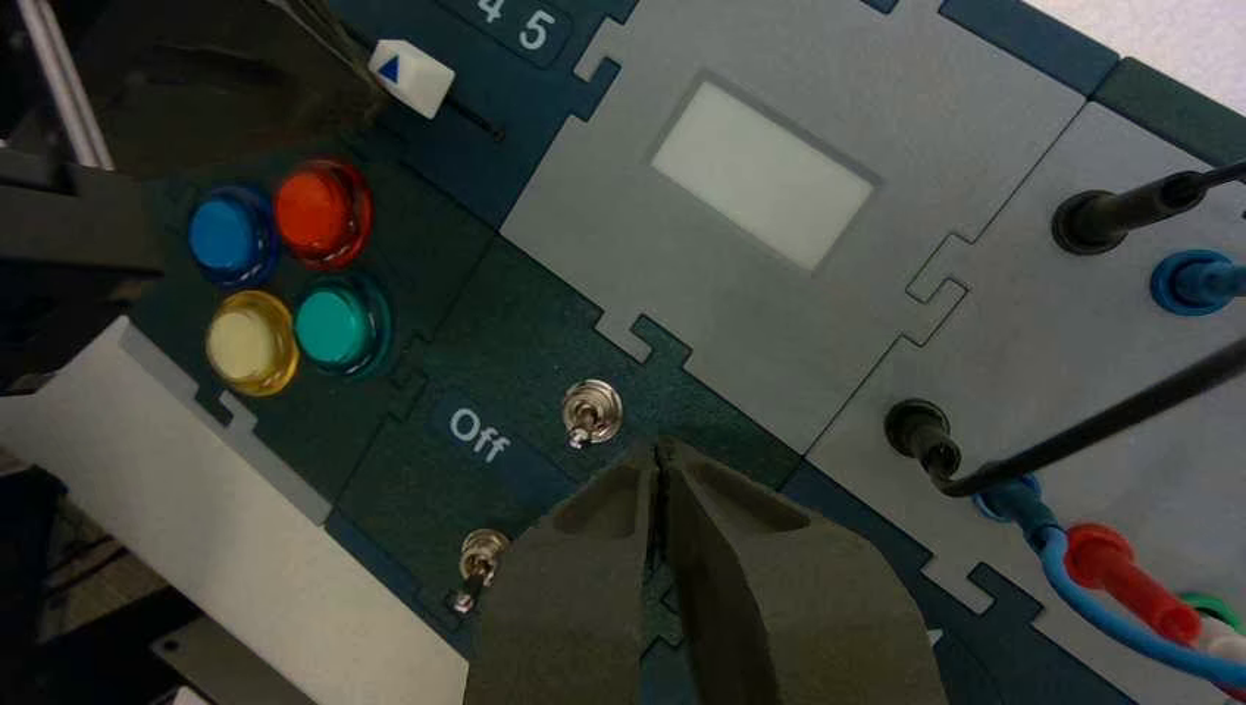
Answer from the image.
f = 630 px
Q: I want to know how far the top switch seen at (592, 409) is from the camera. I need it in centimetres. Roughly is fine. Don't use digits.
A: Seventeen centimetres
